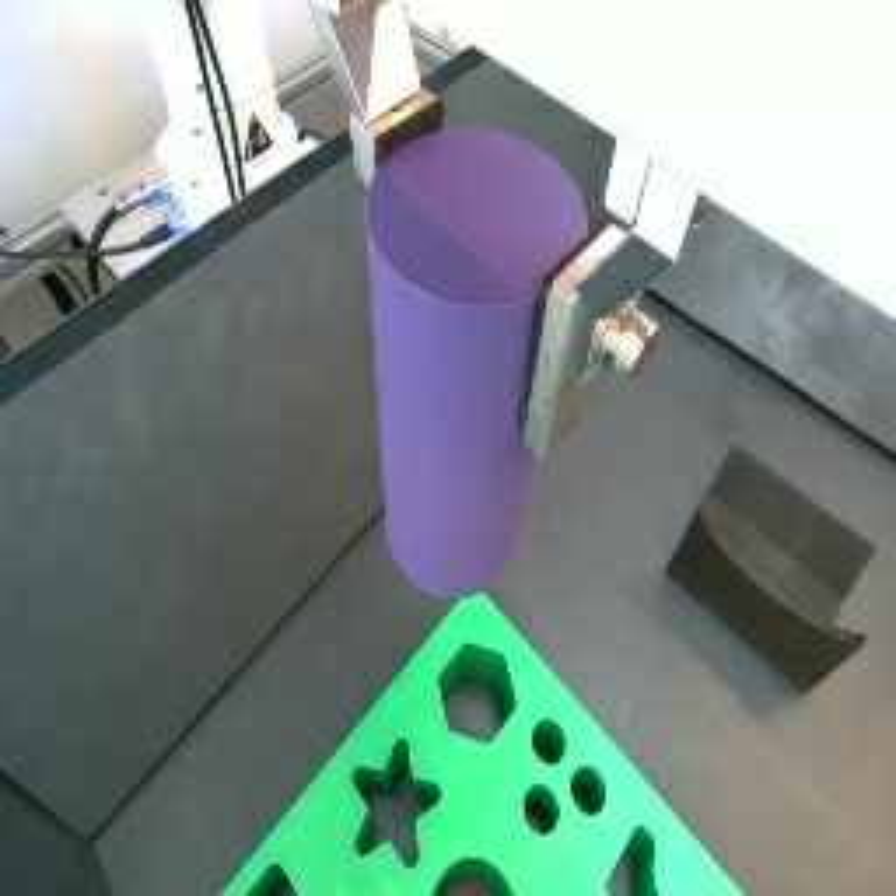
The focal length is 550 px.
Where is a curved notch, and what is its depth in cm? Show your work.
Position in the image: (782, 561)
Edge pixels: (728, 624), (827, 511)
Size in the image = √((827 − 728)² + (624 − 511)²) = 150 px
Real size ≈ 11.4 cm
Distance = focal length × real size / size in the image = 550 × 11.4 / 150 = 41.8 cm
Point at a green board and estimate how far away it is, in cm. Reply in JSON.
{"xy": [474, 789], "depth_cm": 34.2}
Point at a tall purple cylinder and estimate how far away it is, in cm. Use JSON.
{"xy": [467, 369], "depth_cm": 12.4}
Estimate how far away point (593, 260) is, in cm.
11.2
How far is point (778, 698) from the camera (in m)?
0.415
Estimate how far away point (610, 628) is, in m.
0.443
